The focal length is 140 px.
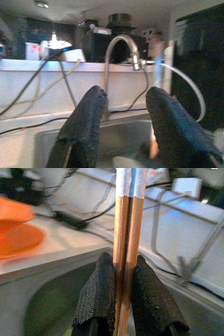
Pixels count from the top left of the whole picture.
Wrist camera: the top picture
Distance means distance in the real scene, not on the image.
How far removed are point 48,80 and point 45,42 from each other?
0.448 feet

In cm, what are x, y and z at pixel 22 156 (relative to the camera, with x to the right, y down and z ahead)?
(-22.8, 18.1, 35.7)

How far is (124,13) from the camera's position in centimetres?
80.0

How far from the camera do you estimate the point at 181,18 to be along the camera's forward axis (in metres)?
0.62

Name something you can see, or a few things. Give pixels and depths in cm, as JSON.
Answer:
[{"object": "faucet", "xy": [136, 61], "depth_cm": 41.0}]

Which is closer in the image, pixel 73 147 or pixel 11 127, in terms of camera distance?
pixel 73 147

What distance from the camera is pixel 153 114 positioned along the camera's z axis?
8.9 cm

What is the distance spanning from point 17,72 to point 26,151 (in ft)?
0.83

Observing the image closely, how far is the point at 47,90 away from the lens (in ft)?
1.70

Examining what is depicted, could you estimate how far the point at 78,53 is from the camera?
0.52 metres

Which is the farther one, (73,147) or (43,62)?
(43,62)

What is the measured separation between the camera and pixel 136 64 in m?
0.41

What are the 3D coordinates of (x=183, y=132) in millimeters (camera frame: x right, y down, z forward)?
(31, 21, 60)

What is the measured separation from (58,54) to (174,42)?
513 millimetres

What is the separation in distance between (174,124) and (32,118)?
55.7cm

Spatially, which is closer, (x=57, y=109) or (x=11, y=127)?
(x=11, y=127)

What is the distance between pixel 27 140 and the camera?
42.3cm

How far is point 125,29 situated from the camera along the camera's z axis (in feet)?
2.62
